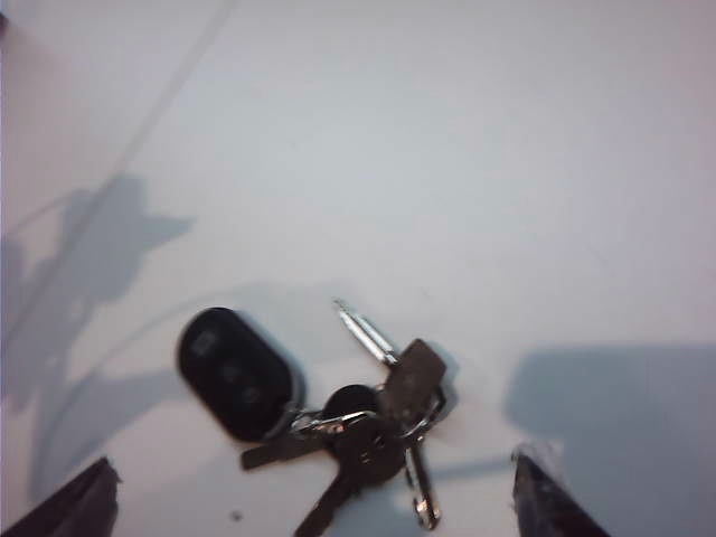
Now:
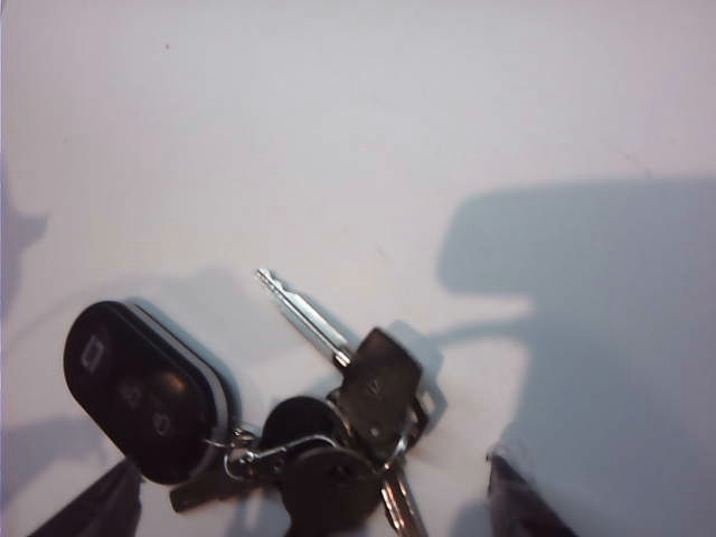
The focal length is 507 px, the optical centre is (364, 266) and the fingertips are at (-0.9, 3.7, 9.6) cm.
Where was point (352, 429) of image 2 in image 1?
[390, 410]
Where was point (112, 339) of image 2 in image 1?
[221, 334]
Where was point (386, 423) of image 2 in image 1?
[415, 406]
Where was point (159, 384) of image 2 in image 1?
[254, 367]
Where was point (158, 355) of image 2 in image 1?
[257, 347]
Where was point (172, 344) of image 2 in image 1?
[267, 341]
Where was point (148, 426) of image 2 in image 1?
[238, 396]
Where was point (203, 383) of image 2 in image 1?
[285, 370]
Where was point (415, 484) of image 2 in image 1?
[430, 455]
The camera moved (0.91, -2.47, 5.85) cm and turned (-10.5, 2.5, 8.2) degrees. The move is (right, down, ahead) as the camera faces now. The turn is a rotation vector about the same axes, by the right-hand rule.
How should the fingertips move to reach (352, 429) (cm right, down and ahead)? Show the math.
Match in image 1: (390, 410)
Lens distortion: small
Without the rotation = (390, 410) rotated by (10.5, -2.5, -8.2) degrees = (380, 310)
Parallax in y = 310 - 429 = -119 px
Pixels from centre = 310 - 266 = 44 px
Depth = (focal length · move down - pixels from centre · move ahead) / parallax = (507 · (-2.47) - 44 · 5.85) / (-119) = (-1252.29 - 257.4) / (-119) = -1509.69 / (-119) = 12.7 cm
Right of the camera = (x - centre x) · depth / focal length = (352 - 364) · 12.7 / 507 = -0.3 cm
Down from the camera = (y - centre y) · depth / focal length = (429 - 266) · 12.7 / 507 = 4.1 cm
From the fingertips = (right, down, depth) - fingertips = (-0.3, 4.1, 12.7) - (-0.9, 3.7, 9.6) = (0.6, 0.4, 3.1) cm
Between the fingers? no
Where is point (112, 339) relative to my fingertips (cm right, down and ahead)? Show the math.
Match in image 1: (221, 334)
Lens distortion: small
Without the rotation = (221, 334) rotated by (10.5, -2.5, -8.2) degrees = (203, 263)
Parallax in x = 203 - 112 = 91 px
Pixels from centre = 203 - 364 = -161 px
Depth = (focal length · move right - pixels from centre · move ahead) / parallax = (507 · 0.91 - (-161) · 5.85) / 91 = (461.37 - (-941.85)) / 91 = 1403.22 / 91 = 15.4 cm
Right of the camera = (x - centre x) · depth / focal length = (112 - 364) · 15.4 / 507 = -7.7 cm
Down from the camera = (y - centre y) · depth / focal length = (339 - 266) · 15.4 / 507 = 2.2 cm
From the fingertips = (right, down, depth) - fingertips = (-7.7, 2.2, 15.4) - (-0.9, 3.7, 9.6) = (-6.8, -1.5, 5.8) cm
Between the fingers? no
